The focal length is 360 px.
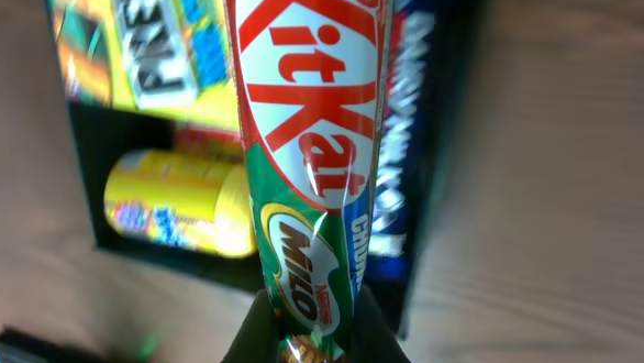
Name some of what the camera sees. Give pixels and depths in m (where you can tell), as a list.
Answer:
- blue bar [423,110]
- KitKat bar [306,110]: 0.055 m

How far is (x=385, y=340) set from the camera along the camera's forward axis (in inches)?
2.37

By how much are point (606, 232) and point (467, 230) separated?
0.07 m

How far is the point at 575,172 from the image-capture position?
20.2 centimetres

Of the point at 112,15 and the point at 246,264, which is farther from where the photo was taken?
the point at 246,264

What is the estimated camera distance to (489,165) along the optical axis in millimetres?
214

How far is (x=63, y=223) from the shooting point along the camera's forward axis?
1.136 ft

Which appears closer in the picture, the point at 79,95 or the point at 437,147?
the point at 79,95

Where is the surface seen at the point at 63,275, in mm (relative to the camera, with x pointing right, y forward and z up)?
(-288, 381, -105)

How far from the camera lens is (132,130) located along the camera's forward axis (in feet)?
0.72

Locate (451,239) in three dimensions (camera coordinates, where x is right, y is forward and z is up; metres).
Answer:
(0.085, 0.238, -0.038)

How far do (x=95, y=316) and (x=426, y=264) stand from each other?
37.6 centimetres

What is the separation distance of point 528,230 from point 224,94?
19.4 centimetres

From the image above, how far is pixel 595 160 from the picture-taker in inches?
7.77

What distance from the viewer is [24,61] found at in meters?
0.28

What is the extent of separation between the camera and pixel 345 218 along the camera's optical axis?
62 mm

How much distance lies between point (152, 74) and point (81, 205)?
0.796 ft

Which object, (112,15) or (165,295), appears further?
(165,295)
